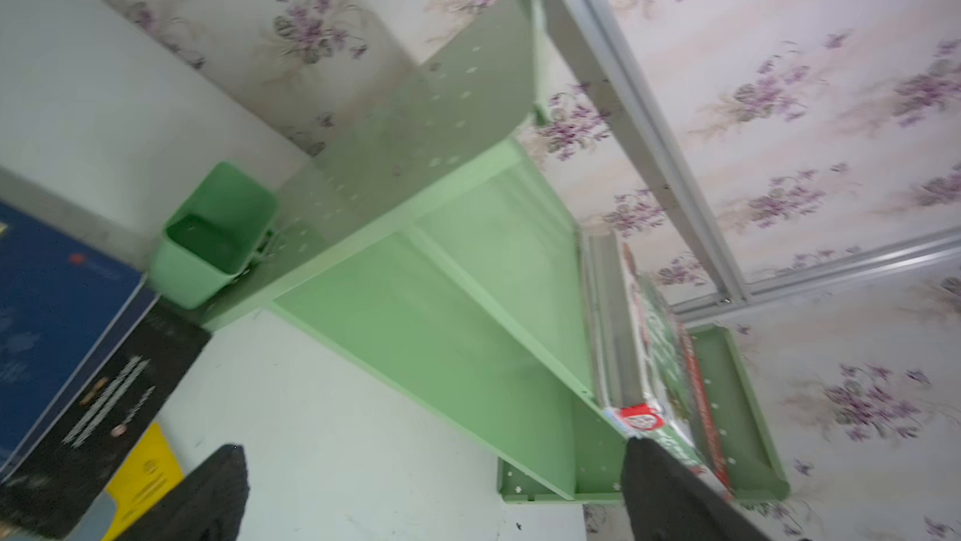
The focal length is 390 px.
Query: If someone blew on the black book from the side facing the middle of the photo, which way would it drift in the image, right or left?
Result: left
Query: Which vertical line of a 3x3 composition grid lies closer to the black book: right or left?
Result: left
